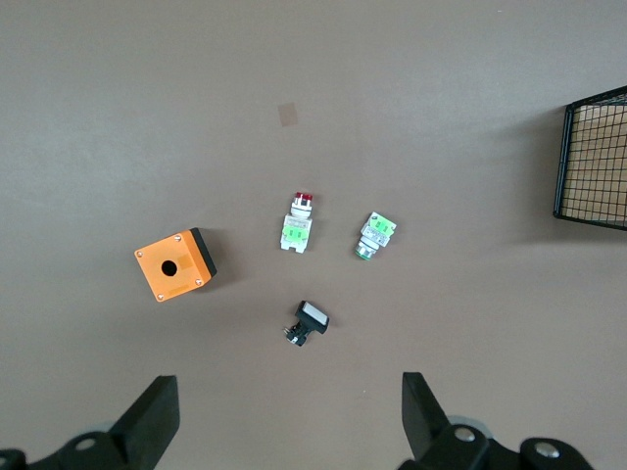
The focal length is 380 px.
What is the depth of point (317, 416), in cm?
60.6
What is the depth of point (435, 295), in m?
0.566
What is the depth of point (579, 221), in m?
0.516
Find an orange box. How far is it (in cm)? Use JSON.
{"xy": [177, 264], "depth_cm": 50.2}
